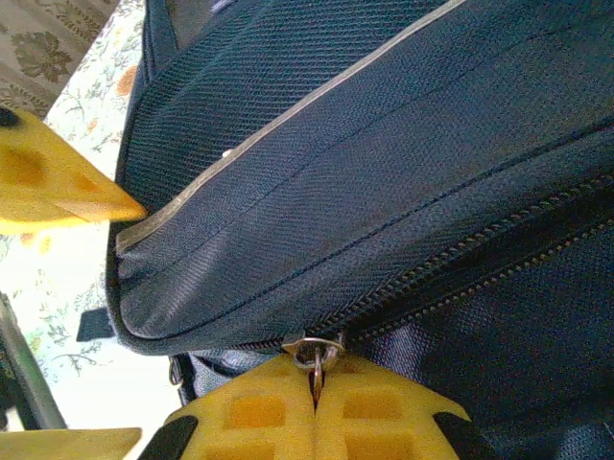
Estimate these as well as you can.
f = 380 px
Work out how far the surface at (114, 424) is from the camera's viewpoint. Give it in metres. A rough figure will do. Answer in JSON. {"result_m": 0.26}
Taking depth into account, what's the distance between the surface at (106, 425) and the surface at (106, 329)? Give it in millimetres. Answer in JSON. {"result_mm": 71}
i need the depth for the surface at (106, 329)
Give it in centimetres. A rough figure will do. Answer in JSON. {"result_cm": 30}
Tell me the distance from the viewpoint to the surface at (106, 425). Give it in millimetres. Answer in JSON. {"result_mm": 268}
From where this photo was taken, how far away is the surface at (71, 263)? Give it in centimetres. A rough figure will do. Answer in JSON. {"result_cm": 36}
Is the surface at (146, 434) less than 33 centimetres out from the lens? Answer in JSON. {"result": true}
